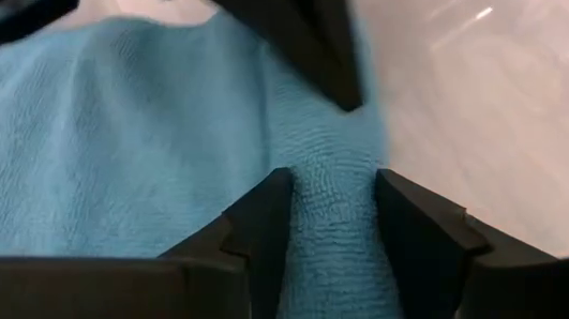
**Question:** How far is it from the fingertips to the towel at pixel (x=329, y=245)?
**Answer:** About 18 mm

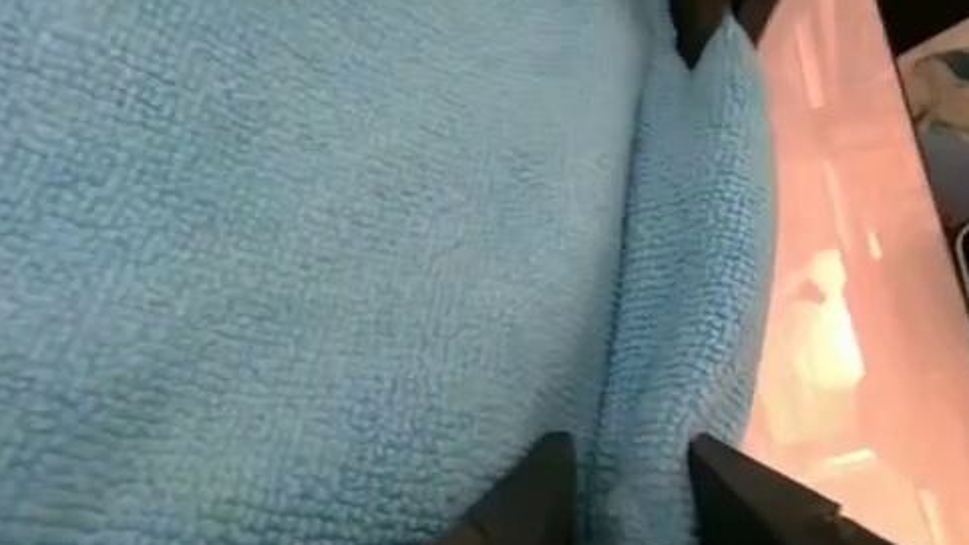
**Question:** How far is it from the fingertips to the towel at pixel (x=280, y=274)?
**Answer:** About 62 mm

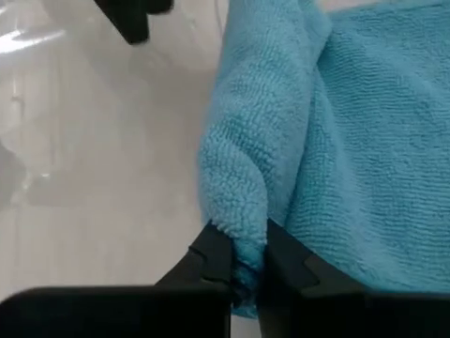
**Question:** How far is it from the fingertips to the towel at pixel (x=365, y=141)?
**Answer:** About 78 mm

